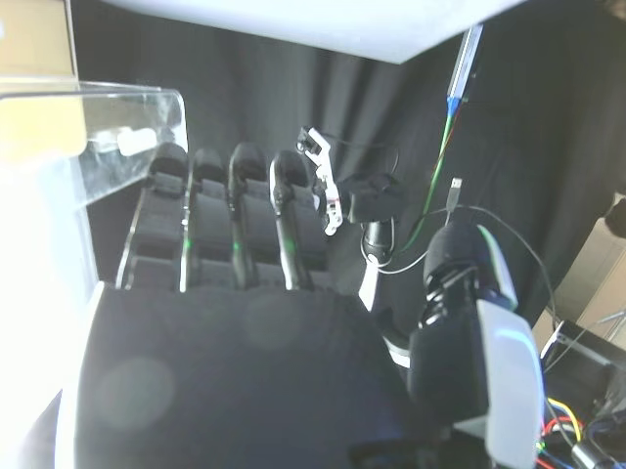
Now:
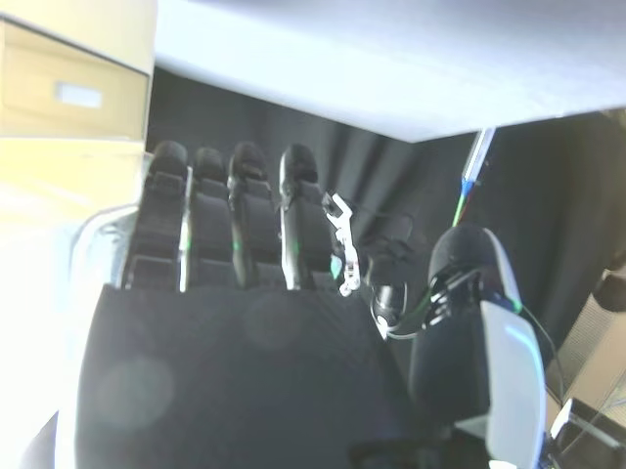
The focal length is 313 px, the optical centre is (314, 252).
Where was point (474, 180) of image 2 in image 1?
[461, 96]
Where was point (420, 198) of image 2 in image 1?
[414, 128]
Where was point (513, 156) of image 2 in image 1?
[516, 73]
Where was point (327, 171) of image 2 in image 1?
[310, 106]
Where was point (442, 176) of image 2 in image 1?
[437, 101]
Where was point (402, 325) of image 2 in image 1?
[393, 261]
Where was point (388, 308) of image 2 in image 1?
[377, 245]
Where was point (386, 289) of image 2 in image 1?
[374, 226]
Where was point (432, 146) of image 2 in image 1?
[425, 67]
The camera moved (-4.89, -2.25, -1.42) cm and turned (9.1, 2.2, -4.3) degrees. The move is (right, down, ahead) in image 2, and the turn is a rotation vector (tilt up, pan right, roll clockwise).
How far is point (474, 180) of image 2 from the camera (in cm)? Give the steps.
Match in image 1: (461, 96)
Lens distortion: small
Without the rotation = (461, 96) rotated by (-9.1, -2.2, 4.3) degrees = (447, 166)
Parallax in x = 447 - 474 = -27 px
Pixels from centre = 447 - 314 = 133 px
Depth = (focal length * move right - pixels from centre * move ahead) / parallax = (313 * (-4.89) - 133 * (-1.42)) / (-27) = (-1530.57 - (-188.86)) / (-27) = -1341.71 / (-27) = 49.7 cm
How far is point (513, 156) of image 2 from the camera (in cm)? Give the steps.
Match in image 1: (516, 73)
Lens distortion: too large to triangulate
Depth by eye ≈ 87.7 cm
